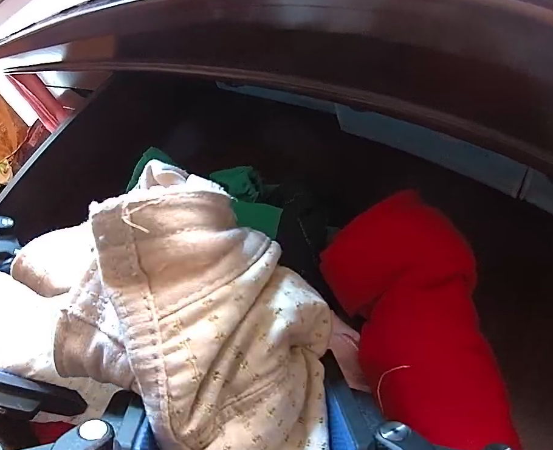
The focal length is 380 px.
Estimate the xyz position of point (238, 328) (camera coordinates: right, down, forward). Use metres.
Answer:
(-0.009, 0.025, 0.090)

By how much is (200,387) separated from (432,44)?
96 millimetres

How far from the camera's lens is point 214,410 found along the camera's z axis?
82 mm

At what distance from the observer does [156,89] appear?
0.289m

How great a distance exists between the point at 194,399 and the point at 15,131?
86.03 inches

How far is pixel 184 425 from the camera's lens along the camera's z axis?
0.078 m

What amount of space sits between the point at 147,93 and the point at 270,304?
25.2 cm

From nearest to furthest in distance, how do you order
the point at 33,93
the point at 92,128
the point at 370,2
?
the point at 370,2 → the point at 92,128 → the point at 33,93

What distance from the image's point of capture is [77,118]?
246 millimetres

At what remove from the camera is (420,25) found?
6.9 centimetres

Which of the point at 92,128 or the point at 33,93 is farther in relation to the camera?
the point at 33,93

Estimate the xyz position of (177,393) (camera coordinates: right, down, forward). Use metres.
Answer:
(-0.022, 0.039, 0.078)

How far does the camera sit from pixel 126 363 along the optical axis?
8.7 centimetres

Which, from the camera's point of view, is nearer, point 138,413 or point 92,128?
point 138,413

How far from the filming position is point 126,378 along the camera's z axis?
87mm

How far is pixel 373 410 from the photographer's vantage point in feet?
0.287

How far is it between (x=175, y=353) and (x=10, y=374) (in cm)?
9.4
